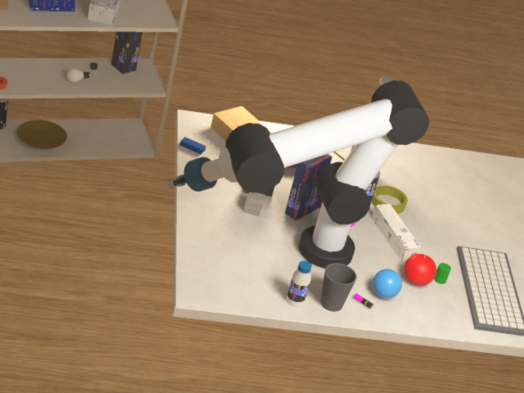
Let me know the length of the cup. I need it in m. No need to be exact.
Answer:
0.1 m
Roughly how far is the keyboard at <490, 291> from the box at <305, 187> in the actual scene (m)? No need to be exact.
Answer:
0.5 m
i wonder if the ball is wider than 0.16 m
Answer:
no
